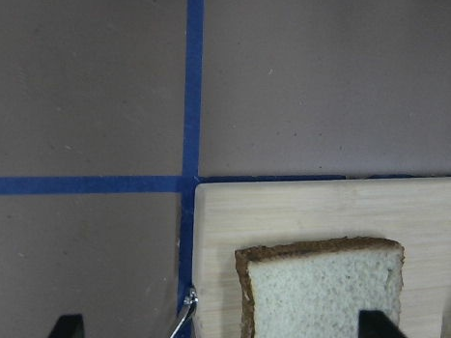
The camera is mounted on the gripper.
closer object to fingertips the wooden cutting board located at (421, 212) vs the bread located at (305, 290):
The bread
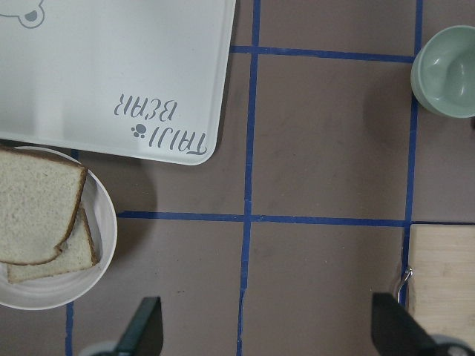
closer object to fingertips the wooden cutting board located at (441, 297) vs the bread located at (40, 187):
The bread
